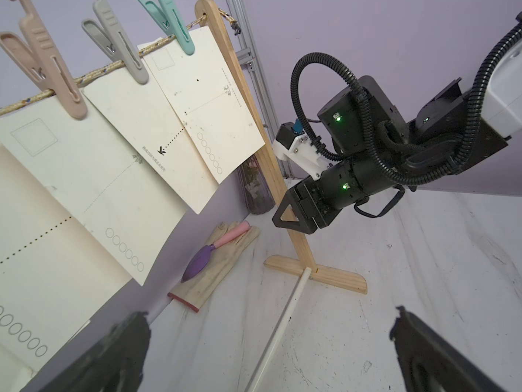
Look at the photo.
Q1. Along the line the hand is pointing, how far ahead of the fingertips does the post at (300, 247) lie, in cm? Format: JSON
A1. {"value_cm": 31.1}

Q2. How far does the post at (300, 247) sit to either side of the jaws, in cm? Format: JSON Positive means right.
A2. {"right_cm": 4.8}

